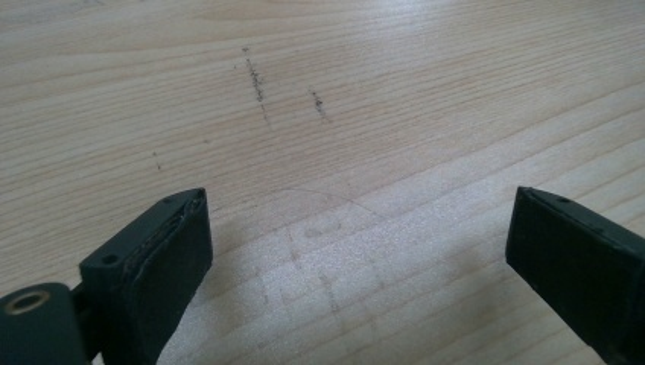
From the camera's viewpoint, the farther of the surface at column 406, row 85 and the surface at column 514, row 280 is the surface at column 406, row 85.
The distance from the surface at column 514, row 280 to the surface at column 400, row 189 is 4.5 cm.
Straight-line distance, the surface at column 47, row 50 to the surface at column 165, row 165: 8.0 cm.
